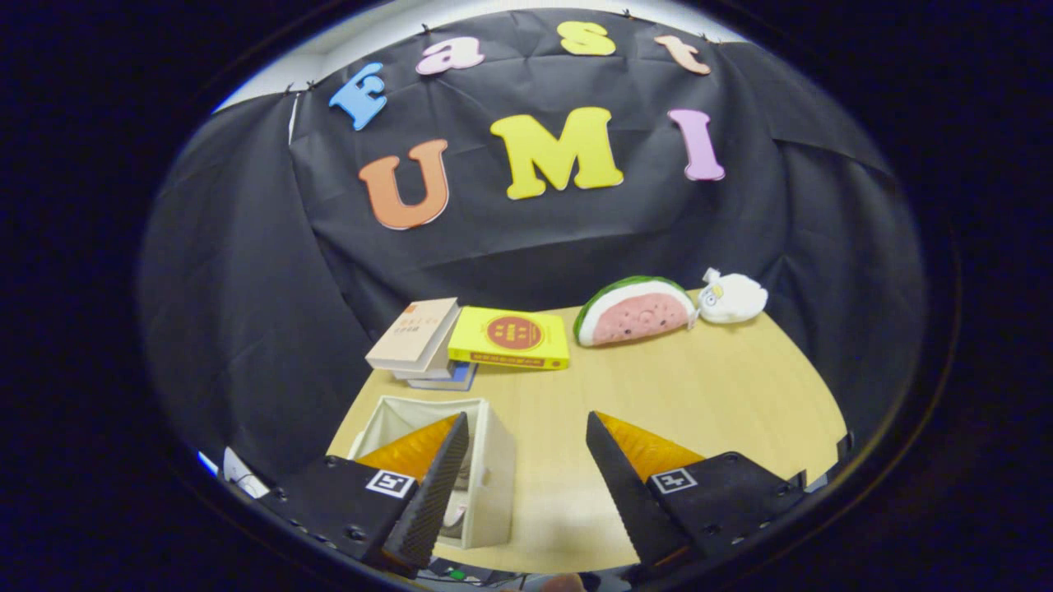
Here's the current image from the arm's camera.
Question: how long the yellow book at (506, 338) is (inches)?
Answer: 10.5 inches

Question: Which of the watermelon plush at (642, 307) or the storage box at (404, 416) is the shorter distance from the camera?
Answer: the storage box

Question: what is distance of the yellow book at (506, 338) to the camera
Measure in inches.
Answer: 23.7 inches

